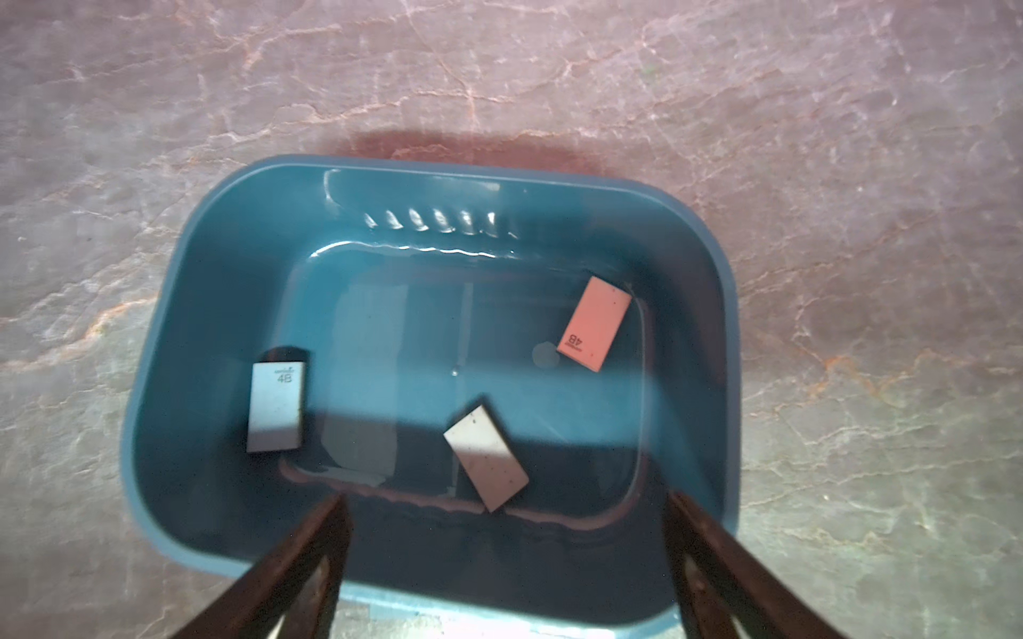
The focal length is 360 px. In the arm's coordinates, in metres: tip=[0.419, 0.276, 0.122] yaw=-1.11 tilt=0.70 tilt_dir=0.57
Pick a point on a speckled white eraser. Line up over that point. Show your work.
Speckled white eraser: pixel (492, 467)
Where the gripper would land: (523, 463)
Offset right in the picture ≈ -0.017 m
Offset up in the picture ≈ -0.002 m
Picture right, in the arm's axes = (cos(yaw), sin(yaw)) = (cos(-1.11), sin(-1.11)) = (0.445, -0.896)
Picture up, in the arm's axes = (-sin(yaw), cos(yaw)) = (0.896, 0.445)
Move = offset right * picture right + offset up * picture up = -0.017 * (0.445, -0.896) + (-0.002) * (0.896, 0.445) = (-0.009, 0.014) m
New position = tip + move = (0.419, 0.276) + (-0.009, 0.014) = (0.410, 0.290) m
Distance to move = sqrt((-0.009)^2 + 0.014^2) = 0.017 m
Lined up before the move (within 0.02 m)? 0.017 < 0.02, so yes
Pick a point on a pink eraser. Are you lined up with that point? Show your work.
Pink eraser: pixel (602, 307)
Where the gripper would land: (523, 463)
Offset right in the picture ≈ 0.044 m
Offset up in the picture ≈ 0.077 m
Picture right, in the arm's axes = (cos(yaw), sin(yaw)) = (cos(-1.11), sin(-1.11)) = (0.445, -0.896)
Picture up, in the arm's axes = (-sin(yaw), cos(yaw)) = (0.896, 0.445)
Move = offset right * picture right + offset up * picture up = 0.044 * (0.445, -0.896) + 0.077 * (0.896, 0.445) = (0.089, -0.005) m
New position = tip + move = (0.419, 0.276) + (0.089, -0.005) = (0.508, 0.271) m
Distance to move = sqrt(0.089^2 + (-0.005)^2) = 0.089 m
Lined up (within 0.02 m)? 0.089 >= 0.02, so no
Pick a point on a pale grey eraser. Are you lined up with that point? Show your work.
Pale grey eraser: pixel (275, 404)
Where the gripper would land: (523, 463)
Offset right in the picture ≈ -0.136 m
Offset up in the picture ≈ 0.026 m
Picture right, in the arm's axes = (cos(yaw), sin(yaw)) = (cos(-1.11), sin(-1.11)) = (0.445, -0.896)
Picture up, in the arm's axes = (-sin(yaw), cos(yaw)) = (0.896, 0.445)
Move = offset right * picture right + offset up * picture up = -0.136 * (0.445, -0.896) + 0.026 * (0.896, 0.445) = (-0.037, 0.133) m
New position = tip + move = (0.419, 0.276) + (-0.037, 0.133) = (0.382, 0.409) m
Distance to move = sqrt((-0.037)^2 + 0.133^2) = 0.138 m
Lined up (within 0.02 m)? 0.138 >= 0.02, so no
